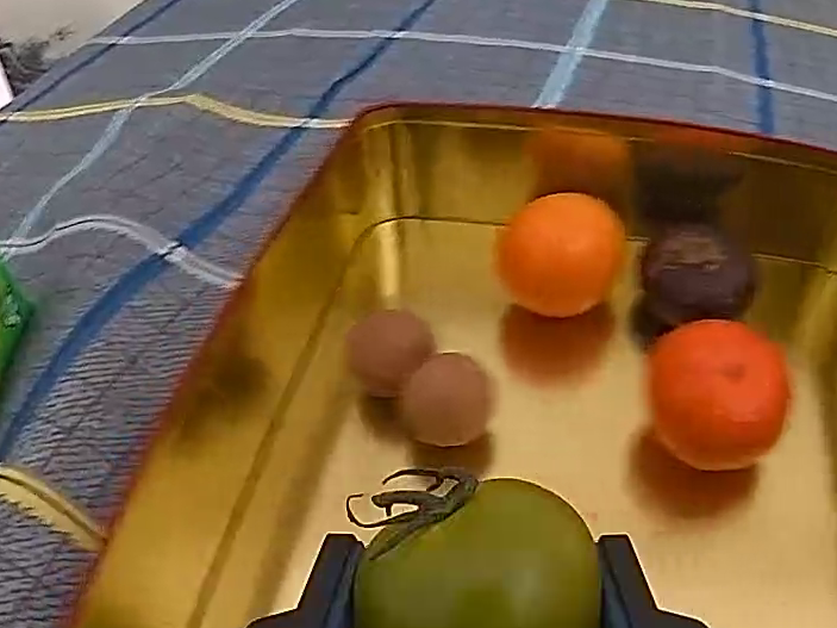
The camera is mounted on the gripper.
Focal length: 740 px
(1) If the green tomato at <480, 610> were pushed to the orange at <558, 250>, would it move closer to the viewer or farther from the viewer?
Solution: farther
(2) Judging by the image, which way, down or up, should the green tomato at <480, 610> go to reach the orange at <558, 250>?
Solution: up
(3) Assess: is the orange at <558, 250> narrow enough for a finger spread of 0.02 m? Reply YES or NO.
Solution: NO
